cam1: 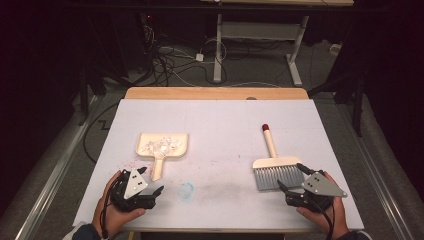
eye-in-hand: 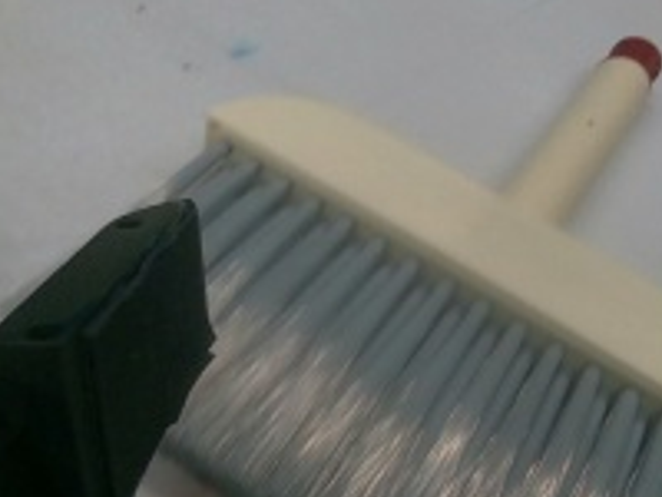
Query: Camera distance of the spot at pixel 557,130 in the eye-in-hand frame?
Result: 23.0 cm
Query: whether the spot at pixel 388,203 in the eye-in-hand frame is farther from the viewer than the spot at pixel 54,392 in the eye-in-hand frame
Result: yep
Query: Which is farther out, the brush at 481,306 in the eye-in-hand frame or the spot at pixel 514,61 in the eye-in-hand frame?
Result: the spot at pixel 514,61 in the eye-in-hand frame
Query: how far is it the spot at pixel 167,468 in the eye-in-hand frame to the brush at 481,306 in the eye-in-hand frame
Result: 7.7 cm
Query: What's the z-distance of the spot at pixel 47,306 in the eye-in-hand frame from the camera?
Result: 7.4 cm
